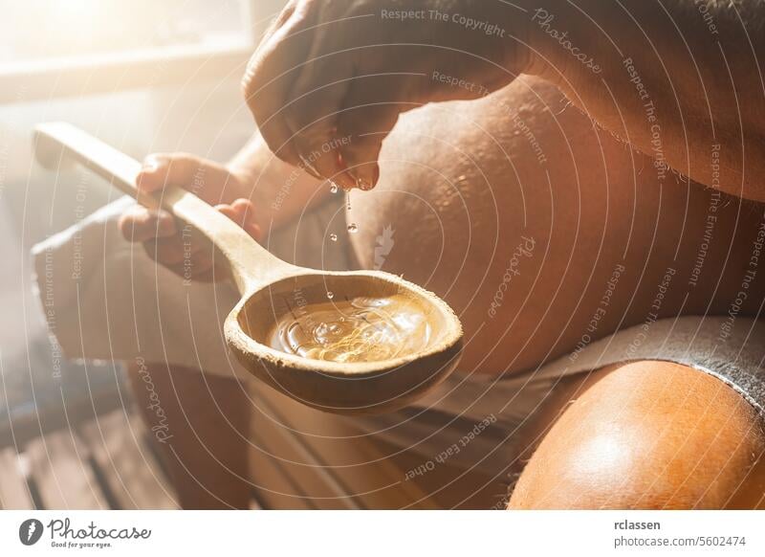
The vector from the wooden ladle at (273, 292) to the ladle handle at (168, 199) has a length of 12.2 cm.
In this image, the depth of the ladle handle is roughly 66.0 cm.
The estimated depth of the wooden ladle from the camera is 59.1 cm.
